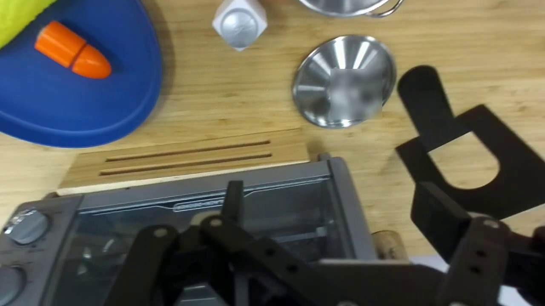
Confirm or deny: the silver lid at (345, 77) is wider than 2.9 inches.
yes

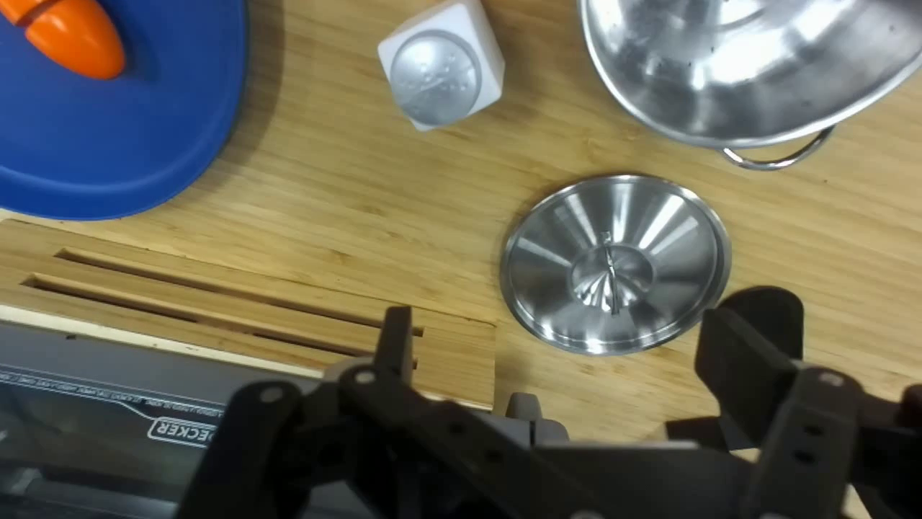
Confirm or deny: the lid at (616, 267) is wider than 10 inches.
no

